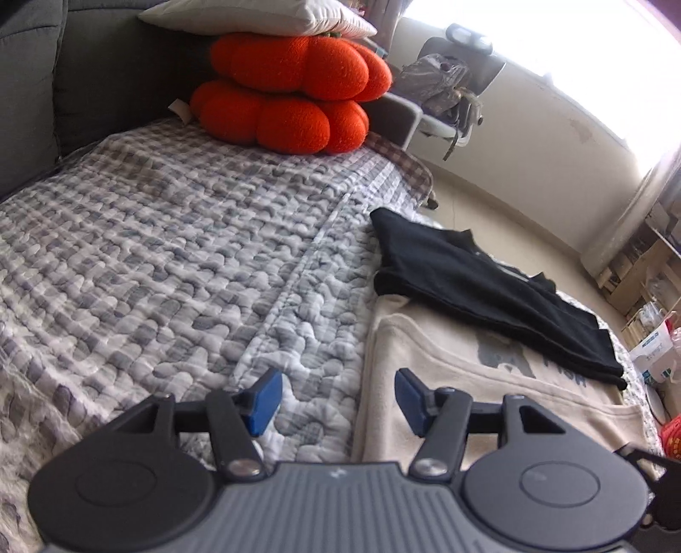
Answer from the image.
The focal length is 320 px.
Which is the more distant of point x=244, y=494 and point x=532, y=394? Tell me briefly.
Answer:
It would be point x=532, y=394.
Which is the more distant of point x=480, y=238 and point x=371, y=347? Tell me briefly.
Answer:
It would be point x=480, y=238.
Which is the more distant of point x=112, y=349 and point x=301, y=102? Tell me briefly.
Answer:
It would be point x=301, y=102.
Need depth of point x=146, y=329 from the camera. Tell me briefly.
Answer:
Maybe 0.205 metres.
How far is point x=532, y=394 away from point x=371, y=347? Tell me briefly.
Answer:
Estimated: 0.165 metres.
